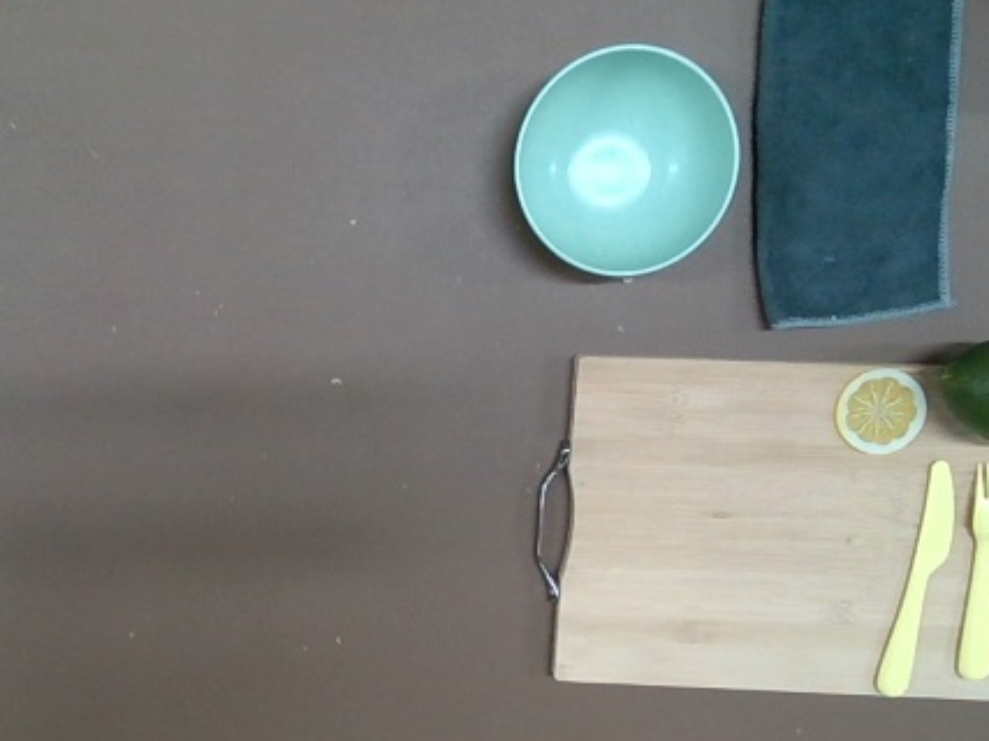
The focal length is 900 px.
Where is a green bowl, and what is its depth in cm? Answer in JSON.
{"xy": [631, 144], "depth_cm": 57.3}
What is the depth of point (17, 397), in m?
0.639
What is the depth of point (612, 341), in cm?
61.1
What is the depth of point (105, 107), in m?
0.594
